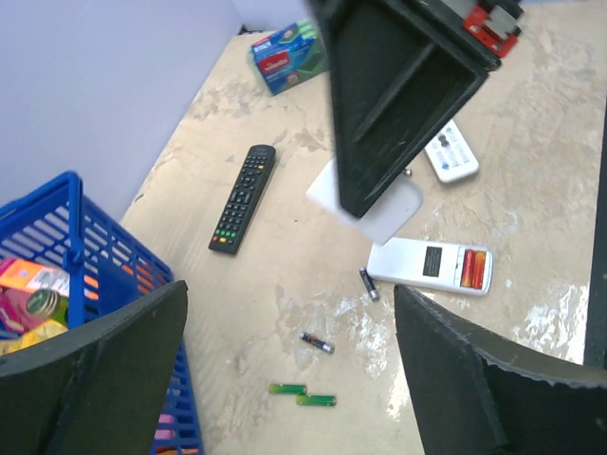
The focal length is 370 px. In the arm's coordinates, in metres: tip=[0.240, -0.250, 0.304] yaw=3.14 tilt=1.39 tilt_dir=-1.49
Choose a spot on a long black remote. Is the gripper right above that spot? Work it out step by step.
Long black remote: at (251, 180)
Spot straight below the gripper: (408, 385)
Gap right in the picture ~ -0.191 m
Gap up in the picture ~ 0.301 m
Picture right, in the arm's axes = (cos(yaw), sin(yaw)) = (cos(3.14), sin(3.14)) = (-1.000, 0.002)
Picture up, in the arm's axes = (-sin(yaw), cos(yaw)) = (-0.002, -1.000)
Move = gap right * picture right + gap up * picture up = -0.191 * (-1.000, 0.002) + 0.301 * (-0.002, -1.000) = (0.190, -0.301) m
Target = tip + move = (0.240, -0.250) + (0.190, -0.301) = (0.430, -0.551) m
Length of the move = sqrt(0.190**2 + (-0.301)**2) = 0.356 m
Lined up (within 0.02 m)? 0.356 >= 0.02, so no
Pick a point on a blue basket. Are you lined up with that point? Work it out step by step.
Blue basket: at (53, 227)
Spot straight below the gripper: (408, 385)
Gap right in the picture ~ -0.379 m
Gap up in the picture ~ 0.180 m
Picture right, in the arm's axes = (cos(yaw), sin(yaw)) = (cos(3.14), sin(3.14)) = (-1.000, 0.002)
Picture up, in the arm's axes = (-sin(yaw), cos(yaw)) = (-0.002, -1.000)
Move = gap right * picture right + gap up * picture up = -0.379 * (-1.000, 0.002) + 0.180 * (-0.002, -1.000) = (0.379, -0.181) m
Target = tip + move = (0.240, -0.250) + (0.379, -0.181) = (0.619, -0.431) m
Length of the move = sqrt(0.379**2 + (-0.181)**2) = 0.420 m
Lined up (within 0.02 m)? 0.420 >= 0.02, so no
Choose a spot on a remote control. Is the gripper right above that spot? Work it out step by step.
Remote control: at (453, 161)
Spot straight below the gripper: (408, 385)
Gap right in the picture ~ 0.094 m
Gap up in the picture ~ 0.252 m
Picture right, in the arm's axes = (cos(yaw), sin(yaw)) = (cos(3.14), sin(3.14)) = (-1.000, 0.002)
Picture up, in the arm's axes = (-sin(yaw), cos(yaw)) = (-0.002, -1.000)
Move = gap right * picture right + gap up * picture up = 0.094 * (-1.000, 0.002) + 0.252 * (-0.002, -1.000) = (-0.095, -0.252) m
Target = tip + move = (0.240, -0.250) + (-0.095, -0.252) = (0.145, -0.502) m
Length of the move = sqrt((-0.095)**2 + (-0.252)**2) = 0.269 m
Lined up (within 0.02 m)? 0.269 >= 0.02, so no
